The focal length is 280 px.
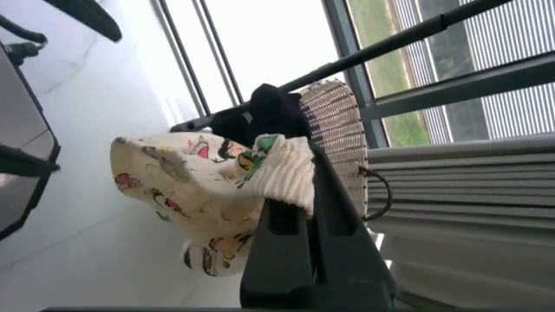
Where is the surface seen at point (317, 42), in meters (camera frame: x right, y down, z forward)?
(0.189, -0.527, 1.295)

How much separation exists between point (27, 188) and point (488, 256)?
4.891 ft

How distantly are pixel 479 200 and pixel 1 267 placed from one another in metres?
1.43

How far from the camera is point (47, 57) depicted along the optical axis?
714 millimetres

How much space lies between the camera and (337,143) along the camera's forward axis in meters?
0.83

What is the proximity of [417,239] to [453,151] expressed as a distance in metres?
0.48

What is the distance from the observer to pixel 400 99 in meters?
1.22

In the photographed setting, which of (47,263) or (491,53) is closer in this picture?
(47,263)

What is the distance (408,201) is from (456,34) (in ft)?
2.30

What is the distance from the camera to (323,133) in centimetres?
86.5

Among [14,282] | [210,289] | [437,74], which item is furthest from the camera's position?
[437,74]

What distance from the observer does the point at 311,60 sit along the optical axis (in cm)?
126.6

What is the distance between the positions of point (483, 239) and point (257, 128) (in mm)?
1030

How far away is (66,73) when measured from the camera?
0.74m

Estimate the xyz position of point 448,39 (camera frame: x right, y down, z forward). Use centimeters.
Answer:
(68.9, -47.1, 111.3)

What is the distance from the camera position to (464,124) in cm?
115.9

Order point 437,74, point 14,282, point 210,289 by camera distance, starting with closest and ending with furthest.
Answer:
point 14,282 → point 210,289 → point 437,74

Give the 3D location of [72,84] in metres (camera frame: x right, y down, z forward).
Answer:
(-0.553, -0.195, 0.744)

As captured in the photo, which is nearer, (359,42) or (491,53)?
(491,53)

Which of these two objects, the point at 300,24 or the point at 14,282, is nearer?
the point at 14,282

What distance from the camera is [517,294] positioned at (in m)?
1.09

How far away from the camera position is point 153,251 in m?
0.85

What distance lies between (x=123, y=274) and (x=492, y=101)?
1412 millimetres
